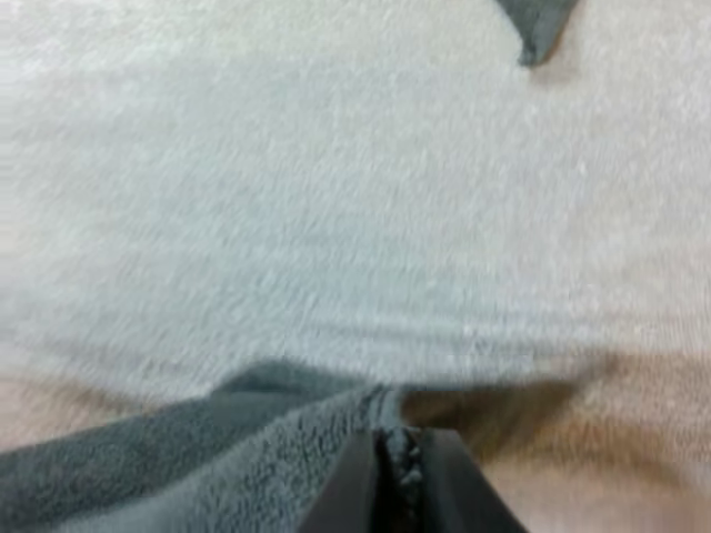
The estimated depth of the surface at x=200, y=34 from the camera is 20.3 inches.
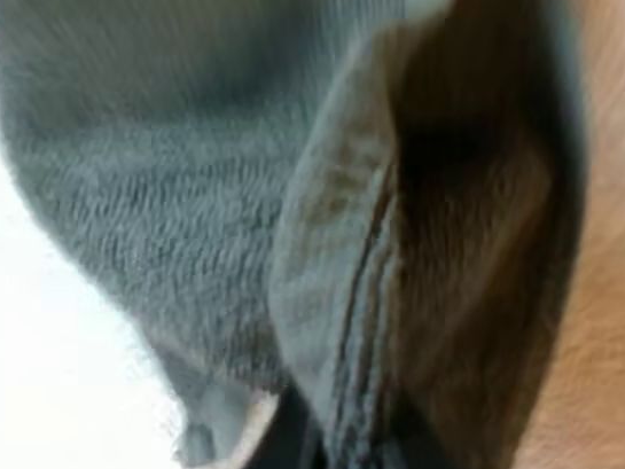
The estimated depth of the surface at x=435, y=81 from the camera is 6.1 inches.
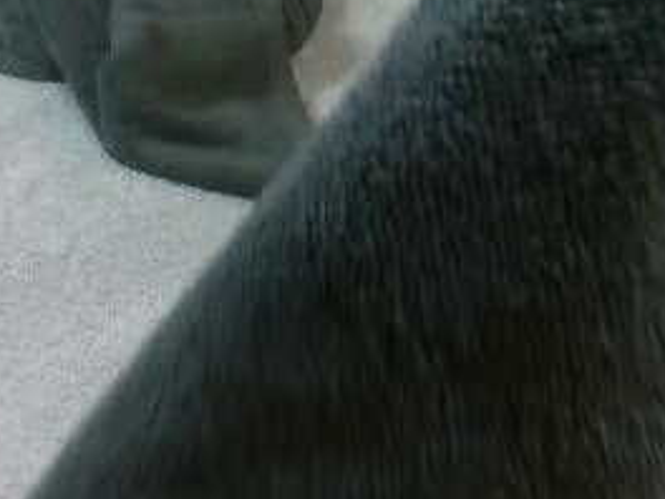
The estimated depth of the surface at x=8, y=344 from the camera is 17.1 inches.
